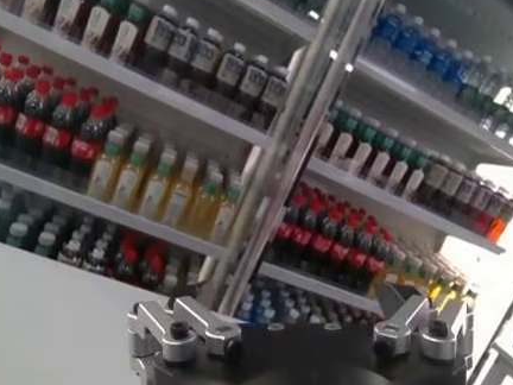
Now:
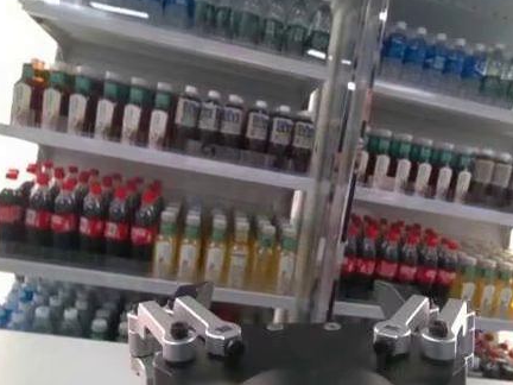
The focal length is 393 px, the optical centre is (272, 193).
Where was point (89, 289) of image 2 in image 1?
[17, 191]
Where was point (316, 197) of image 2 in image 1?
[272, 158]
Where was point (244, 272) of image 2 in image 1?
[181, 213]
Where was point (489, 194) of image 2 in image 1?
[435, 198]
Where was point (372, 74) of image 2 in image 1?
[357, 48]
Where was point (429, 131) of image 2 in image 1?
[395, 122]
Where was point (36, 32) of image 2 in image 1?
out of view
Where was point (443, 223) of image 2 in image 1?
[385, 215]
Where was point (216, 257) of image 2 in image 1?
[156, 190]
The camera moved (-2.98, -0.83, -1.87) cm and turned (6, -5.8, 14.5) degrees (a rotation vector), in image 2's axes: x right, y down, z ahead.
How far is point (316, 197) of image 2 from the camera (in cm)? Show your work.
Match in image 1: (272, 158)
Lens distortion: small
With the camera's turn undone = (272, 158) rotated by (-6, 5.8, -14.5) degrees = (308, 195)
Parallax in x = 308 - 316 = -8 px, too small to triangulate
Depth ~ 116.5 cm
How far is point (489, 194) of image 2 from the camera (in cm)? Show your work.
Match in image 1: (435, 198)
Lens distortion: small
With the camera's turn undone = (435, 198) rotated by (-6, 5.8, -14.5) degrees = (485, 192)
Parallax in x = 485 - 489 = -4 px, too small to triangulate
Depth ~ 133.5 cm
